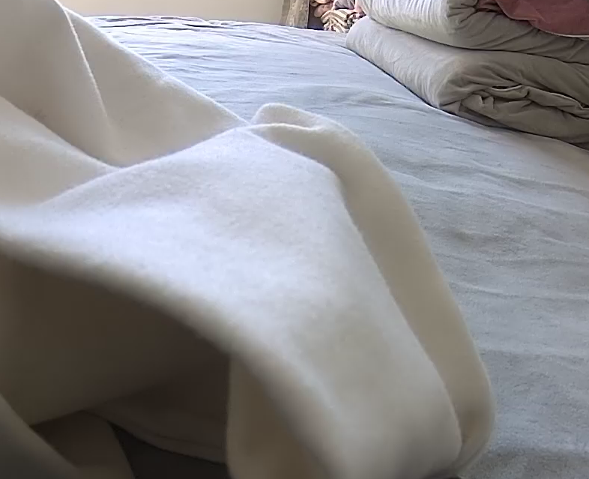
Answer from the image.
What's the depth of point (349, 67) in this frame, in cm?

87.4

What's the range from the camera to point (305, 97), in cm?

58.0

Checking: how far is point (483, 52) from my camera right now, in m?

0.657

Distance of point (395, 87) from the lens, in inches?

30.3

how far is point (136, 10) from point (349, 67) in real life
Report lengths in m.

1.786

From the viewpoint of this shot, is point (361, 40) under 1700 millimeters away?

Yes

